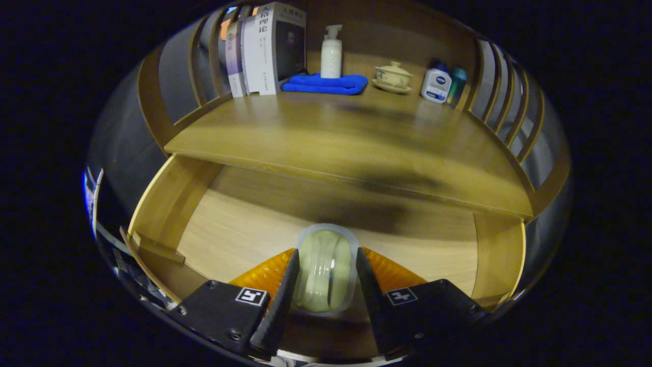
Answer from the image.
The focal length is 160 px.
Operator: what is distance of the folded blue towel at pixel x=326, y=84 to the camera
Use mm. No need to be exact. Format: JSON
Robot: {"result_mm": 223}
Operator: Tell me if the countertop at pixel x=316, y=137 is beyond 200 millimeters from the camera. Format: JSON
Robot: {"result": false}
Operator: The saucer at pixel x=392, y=88 is further than the drawer at pixel x=214, y=229 by how much? Use mm. No need to be exact. Format: JSON
Robot: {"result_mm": 62}
Operator: whats closer to the camera pixel x=389, y=291 or pixel x=467, y=154
Format: JSON
Robot: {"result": "pixel x=389, y=291"}
